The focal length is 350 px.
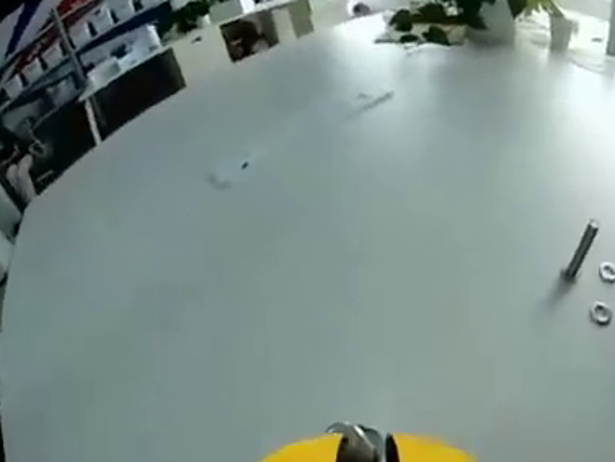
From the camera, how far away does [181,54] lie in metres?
2.78

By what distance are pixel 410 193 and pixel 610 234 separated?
20.6 cm

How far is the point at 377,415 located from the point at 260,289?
0.14 meters

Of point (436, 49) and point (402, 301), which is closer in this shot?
point (402, 301)

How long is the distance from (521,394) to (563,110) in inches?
17.82

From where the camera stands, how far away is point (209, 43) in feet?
9.42

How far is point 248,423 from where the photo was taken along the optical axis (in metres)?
0.21

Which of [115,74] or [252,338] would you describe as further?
[115,74]

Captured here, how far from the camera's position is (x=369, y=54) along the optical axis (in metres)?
0.70

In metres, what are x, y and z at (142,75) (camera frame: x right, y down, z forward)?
(-2.153, -2.028, 3.744)

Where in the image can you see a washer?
(354, 449)

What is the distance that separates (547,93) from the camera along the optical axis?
0.44m

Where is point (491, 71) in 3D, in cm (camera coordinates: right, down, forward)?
(32.9, -31.8, 53.5)

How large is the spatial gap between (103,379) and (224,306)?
5.70 inches

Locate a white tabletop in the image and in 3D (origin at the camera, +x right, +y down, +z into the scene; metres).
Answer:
(305, 260), at (-0.001, 0.025, 0.298)

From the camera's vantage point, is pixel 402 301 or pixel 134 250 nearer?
pixel 402 301

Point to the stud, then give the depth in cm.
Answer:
(581,250), 19.0 cm

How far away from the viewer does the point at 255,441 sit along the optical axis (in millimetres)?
196

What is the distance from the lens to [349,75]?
61.0 cm

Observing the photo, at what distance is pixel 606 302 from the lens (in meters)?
0.19
